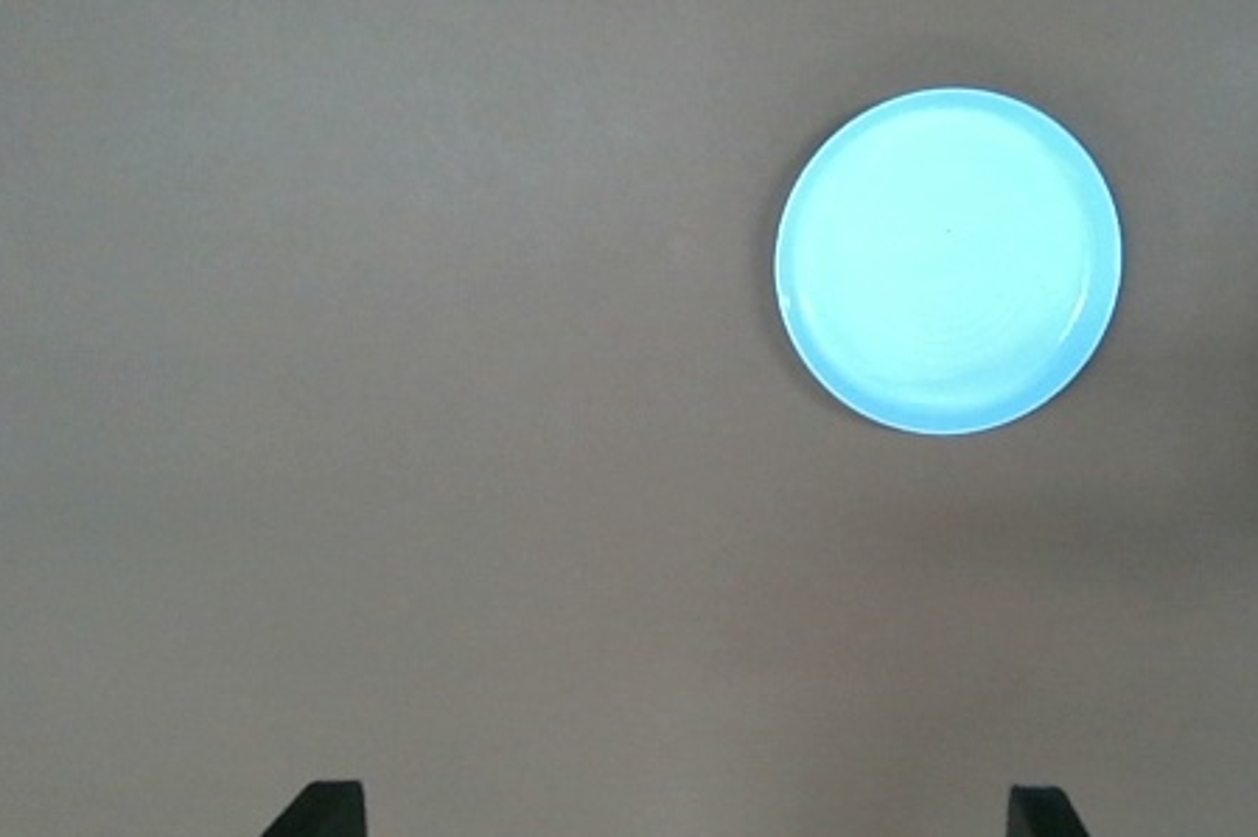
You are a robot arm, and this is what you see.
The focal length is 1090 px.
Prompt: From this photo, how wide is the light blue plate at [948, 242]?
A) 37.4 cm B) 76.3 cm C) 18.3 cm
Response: C

